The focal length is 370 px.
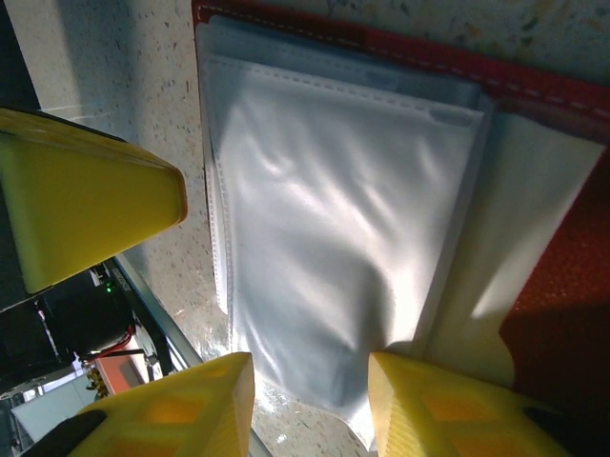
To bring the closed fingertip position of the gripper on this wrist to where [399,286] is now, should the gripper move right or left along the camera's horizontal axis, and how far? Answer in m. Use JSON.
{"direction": "right", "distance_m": 0.018}

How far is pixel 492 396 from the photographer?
6.7 centimetres

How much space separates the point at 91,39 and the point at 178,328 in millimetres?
210

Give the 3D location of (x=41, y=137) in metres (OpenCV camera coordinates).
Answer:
(-0.060, -0.021, 0.083)

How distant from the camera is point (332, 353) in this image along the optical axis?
104mm

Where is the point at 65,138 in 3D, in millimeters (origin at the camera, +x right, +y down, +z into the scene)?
(-61, -24, 93)

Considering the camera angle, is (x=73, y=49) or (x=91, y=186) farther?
(x=73, y=49)

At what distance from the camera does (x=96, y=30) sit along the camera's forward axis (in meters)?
0.196

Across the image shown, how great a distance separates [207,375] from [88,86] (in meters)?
0.252

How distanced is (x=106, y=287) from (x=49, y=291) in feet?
0.172

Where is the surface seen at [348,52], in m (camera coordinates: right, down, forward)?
(0.008, -0.035, 0.072)

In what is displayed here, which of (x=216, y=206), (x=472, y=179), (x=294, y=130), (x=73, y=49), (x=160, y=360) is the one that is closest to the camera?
(x=472, y=179)

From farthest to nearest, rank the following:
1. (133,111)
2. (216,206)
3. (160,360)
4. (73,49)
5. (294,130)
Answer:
(160,360)
(73,49)
(133,111)
(216,206)
(294,130)

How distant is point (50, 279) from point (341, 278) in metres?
0.067

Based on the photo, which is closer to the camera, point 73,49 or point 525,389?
point 525,389

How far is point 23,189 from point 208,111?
49 mm

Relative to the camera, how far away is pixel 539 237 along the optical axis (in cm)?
5.7

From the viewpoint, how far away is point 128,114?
7.97 inches

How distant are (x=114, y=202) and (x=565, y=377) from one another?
99 millimetres

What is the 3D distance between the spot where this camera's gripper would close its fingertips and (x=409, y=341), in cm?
2.6

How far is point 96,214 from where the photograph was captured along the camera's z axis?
0.088m

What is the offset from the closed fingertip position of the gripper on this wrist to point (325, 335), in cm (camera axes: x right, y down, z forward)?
(0.4, -0.6, 1.0)

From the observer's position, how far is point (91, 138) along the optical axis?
0.109 metres

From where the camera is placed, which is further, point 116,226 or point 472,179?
point 116,226

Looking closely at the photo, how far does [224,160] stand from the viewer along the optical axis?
0.107m

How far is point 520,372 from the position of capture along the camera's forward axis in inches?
2.64

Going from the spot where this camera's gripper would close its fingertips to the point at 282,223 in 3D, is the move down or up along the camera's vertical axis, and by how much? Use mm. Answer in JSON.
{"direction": "up", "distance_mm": 37}
